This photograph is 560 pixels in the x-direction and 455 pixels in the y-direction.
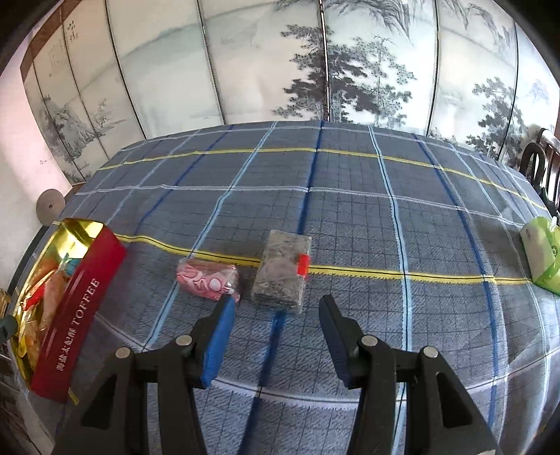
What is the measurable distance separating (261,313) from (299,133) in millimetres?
347

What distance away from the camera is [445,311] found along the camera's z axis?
0.447 feet

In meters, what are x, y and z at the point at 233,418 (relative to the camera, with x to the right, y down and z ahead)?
(-0.029, 0.122, 0.110)

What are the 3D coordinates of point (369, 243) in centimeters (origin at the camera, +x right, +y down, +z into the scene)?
(9.1, 0.1, 19.3)

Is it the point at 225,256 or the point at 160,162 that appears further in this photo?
the point at 160,162

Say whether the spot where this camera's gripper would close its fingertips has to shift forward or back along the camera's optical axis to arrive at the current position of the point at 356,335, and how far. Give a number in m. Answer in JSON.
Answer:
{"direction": "back", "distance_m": 0.053}

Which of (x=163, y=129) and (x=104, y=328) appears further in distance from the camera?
(x=163, y=129)

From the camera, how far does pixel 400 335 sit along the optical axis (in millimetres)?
135

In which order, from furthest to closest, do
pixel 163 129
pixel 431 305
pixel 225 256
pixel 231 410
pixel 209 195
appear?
1. pixel 163 129
2. pixel 209 195
3. pixel 225 256
4. pixel 431 305
5. pixel 231 410

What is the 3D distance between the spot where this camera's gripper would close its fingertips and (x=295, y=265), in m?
0.037

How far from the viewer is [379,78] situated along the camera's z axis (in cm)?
59.3

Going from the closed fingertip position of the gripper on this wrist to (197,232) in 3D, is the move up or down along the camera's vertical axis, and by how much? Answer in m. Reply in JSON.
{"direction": "up", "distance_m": 0.047}

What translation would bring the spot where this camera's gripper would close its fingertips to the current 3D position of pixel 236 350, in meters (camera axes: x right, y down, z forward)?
(-0.031, 0.045, 0.015)

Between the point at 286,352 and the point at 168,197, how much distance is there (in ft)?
0.869

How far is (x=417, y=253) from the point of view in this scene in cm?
17.9

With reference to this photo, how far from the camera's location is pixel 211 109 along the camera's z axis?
86.0 centimetres

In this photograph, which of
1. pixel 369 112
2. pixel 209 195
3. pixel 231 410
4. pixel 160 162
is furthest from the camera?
pixel 369 112

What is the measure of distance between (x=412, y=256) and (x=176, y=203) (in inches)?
11.54

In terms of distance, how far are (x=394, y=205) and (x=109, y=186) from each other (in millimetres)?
539

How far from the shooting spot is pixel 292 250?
0.167 meters

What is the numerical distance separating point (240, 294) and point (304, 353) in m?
0.071

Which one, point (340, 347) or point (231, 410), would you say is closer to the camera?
point (340, 347)

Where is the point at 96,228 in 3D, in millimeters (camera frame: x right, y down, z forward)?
(-214, -16, 191)

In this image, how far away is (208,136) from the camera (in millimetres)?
430

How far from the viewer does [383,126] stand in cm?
76.0

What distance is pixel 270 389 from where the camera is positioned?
0.124 metres
